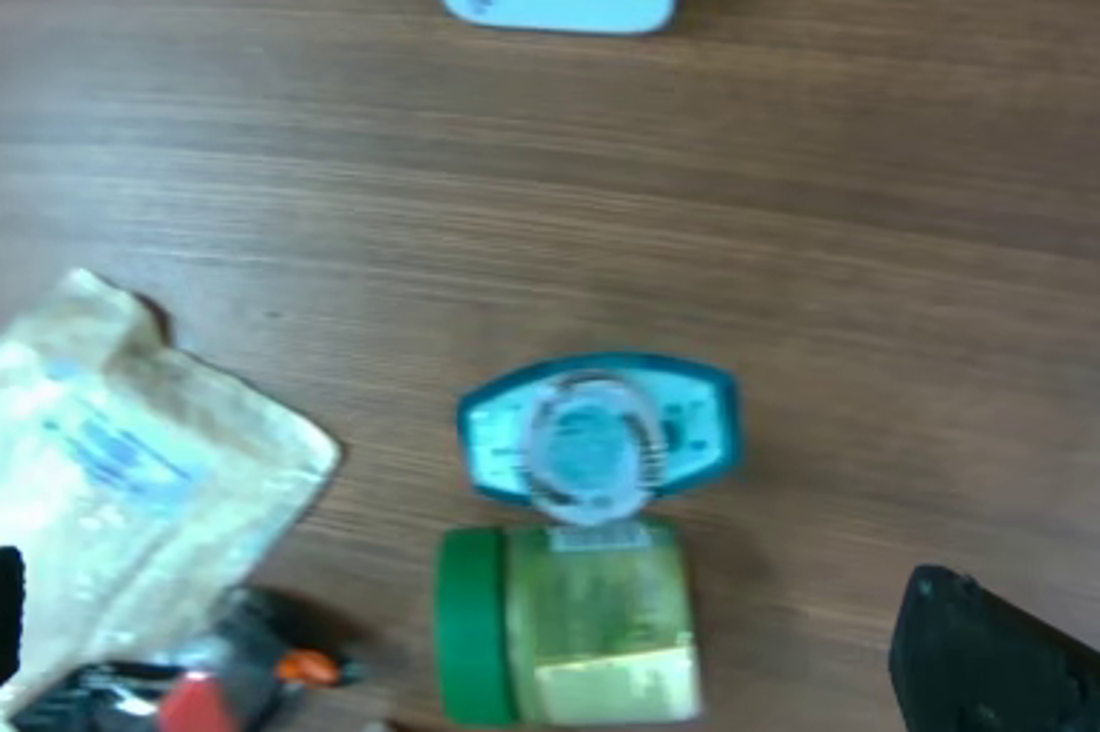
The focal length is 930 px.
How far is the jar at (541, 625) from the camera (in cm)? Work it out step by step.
Real size ≈ 8.0 cm
Edge pixels: (435, 631), (689, 619)
Apparent size = √((689 − 435)² + (631 − 619)²) = 254 px
Depth = focal length × real size ÷ apparent size = 930 × 8.0 ÷ 254 = 29.3 cm
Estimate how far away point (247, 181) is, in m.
0.401
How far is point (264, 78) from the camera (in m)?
0.405
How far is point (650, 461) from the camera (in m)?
0.215
